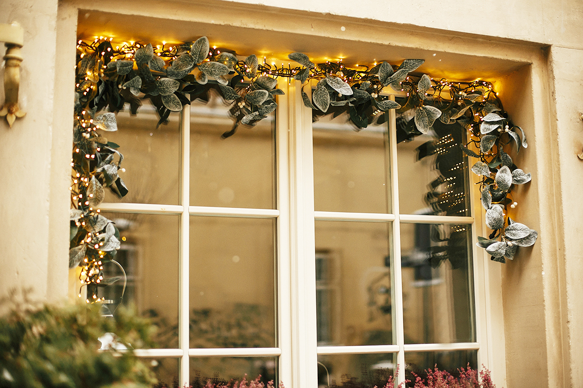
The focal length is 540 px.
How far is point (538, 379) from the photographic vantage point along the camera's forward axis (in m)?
2.15

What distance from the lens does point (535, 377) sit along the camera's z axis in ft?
7.09

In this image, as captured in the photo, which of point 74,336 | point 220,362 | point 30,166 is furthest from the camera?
point 220,362

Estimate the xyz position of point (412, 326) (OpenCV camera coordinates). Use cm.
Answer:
(51, 56, 227)

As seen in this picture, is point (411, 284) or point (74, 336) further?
point (411, 284)

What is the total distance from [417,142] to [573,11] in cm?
86

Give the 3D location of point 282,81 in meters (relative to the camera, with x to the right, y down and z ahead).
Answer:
(-0.04, -0.48, 2.29)

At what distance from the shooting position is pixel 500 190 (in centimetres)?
231

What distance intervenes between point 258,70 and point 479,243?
46.7 inches

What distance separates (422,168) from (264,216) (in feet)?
2.51

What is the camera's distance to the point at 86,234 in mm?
1903

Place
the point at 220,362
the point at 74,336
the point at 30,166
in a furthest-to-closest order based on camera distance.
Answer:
the point at 220,362 > the point at 30,166 > the point at 74,336

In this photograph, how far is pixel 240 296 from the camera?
213cm

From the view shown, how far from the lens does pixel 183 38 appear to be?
2.06 metres

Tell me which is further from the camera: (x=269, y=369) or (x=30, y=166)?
(x=269, y=369)

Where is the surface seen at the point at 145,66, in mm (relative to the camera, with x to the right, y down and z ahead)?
(-551, -485, 2039)

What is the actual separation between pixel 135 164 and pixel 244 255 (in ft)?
1.83

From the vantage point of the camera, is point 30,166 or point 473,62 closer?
point 30,166

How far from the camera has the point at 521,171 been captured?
7.44 feet

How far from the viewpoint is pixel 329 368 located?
7.06ft

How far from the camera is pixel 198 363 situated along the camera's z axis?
2.04 meters

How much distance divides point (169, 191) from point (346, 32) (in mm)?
933

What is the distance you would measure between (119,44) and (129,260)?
2.76 feet
